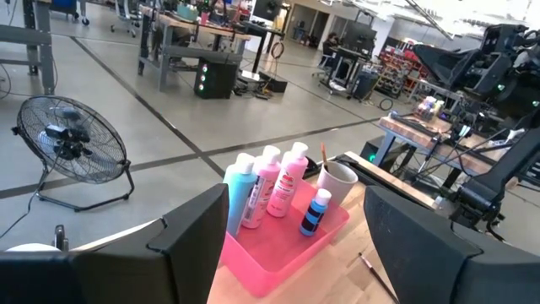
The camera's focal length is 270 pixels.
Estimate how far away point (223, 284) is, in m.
0.41
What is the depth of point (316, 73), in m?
5.89
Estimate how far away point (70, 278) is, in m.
0.04
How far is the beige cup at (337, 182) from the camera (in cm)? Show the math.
Physical span ≈ 7.5 cm
Edges: (320, 170), (349, 191)
Span in the image = √((349 - 320)² + (191 - 170)²) = 36 px
Distance = focal length · physical span / span in the image = 270 · 7.5 / 36 = 56.2 cm
